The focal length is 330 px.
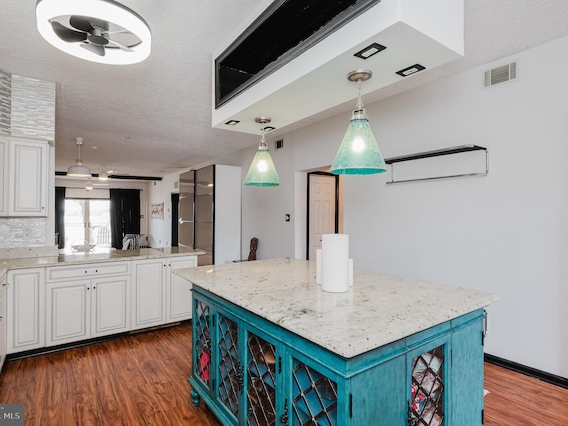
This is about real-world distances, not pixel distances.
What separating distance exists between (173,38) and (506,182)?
2.81m

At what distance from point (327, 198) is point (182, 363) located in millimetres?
3447

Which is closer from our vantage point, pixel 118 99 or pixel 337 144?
pixel 118 99

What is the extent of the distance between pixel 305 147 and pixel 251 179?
8.38 ft

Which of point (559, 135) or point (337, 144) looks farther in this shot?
point (337, 144)

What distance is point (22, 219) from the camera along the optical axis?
3074 millimetres

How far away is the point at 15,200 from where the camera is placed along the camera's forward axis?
2.87m

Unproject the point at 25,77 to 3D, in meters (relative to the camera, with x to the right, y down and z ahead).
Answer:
(-2.34, -1.23, 2.91)

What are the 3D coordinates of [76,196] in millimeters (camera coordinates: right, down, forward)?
(-6696, -530, 10418)

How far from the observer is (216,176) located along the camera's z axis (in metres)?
5.87

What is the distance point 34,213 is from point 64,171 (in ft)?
22.8

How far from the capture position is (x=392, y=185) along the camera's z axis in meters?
3.62

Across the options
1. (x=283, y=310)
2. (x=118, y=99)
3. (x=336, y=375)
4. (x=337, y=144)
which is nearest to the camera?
(x=336, y=375)

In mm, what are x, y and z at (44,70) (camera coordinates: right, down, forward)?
(-2060, -1224, 2770)

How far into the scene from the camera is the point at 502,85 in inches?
109

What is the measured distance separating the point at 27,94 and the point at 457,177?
4.01m

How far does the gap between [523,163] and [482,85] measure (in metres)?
0.77

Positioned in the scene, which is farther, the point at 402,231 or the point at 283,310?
the point at 402,231

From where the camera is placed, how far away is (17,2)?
1862 millimetres

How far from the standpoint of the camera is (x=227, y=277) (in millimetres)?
2125

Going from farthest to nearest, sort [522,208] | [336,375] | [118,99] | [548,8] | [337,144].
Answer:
[337,144], [118,99], [522,208], [548,8], [336,375]

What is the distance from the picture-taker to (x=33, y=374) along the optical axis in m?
2.59

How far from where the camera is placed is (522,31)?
7.75ft
